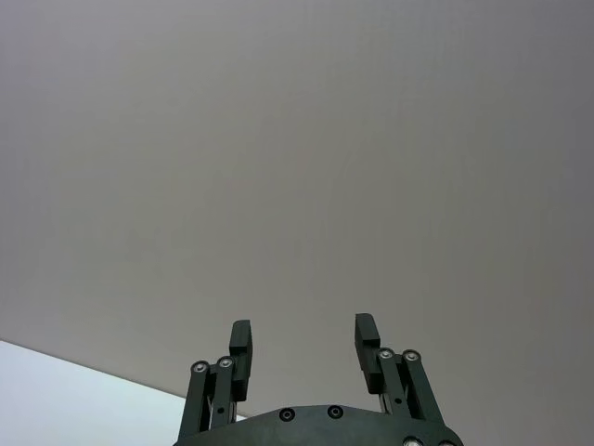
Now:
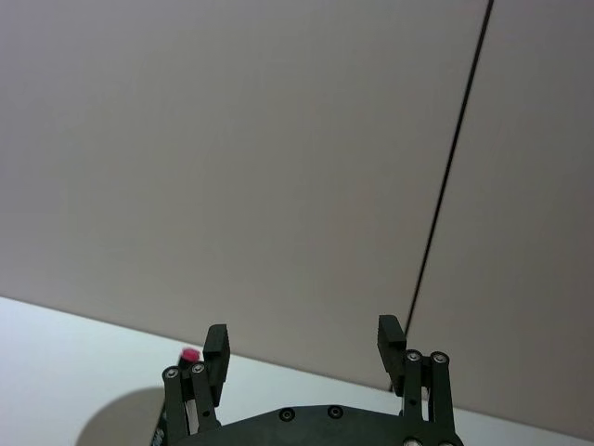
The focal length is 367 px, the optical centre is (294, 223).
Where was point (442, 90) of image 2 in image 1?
out of view
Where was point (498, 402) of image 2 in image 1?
out of view
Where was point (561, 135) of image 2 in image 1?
out of view
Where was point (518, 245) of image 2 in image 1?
out of view
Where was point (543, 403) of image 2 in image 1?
out of view
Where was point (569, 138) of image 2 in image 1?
out of view
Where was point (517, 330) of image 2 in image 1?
out of view
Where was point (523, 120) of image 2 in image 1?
out of view
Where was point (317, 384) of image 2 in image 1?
out of view
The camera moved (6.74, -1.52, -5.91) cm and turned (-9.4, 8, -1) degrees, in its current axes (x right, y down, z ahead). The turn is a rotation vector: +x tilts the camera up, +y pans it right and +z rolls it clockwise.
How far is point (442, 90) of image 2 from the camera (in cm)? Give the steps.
In image 1: out of view, so can't triangulate
Estimated depth ≈ 39.7 cm
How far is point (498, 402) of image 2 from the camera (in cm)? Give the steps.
In image 1: out of view, so can't triangulate
Estimated depth ≈ 53.3 cm
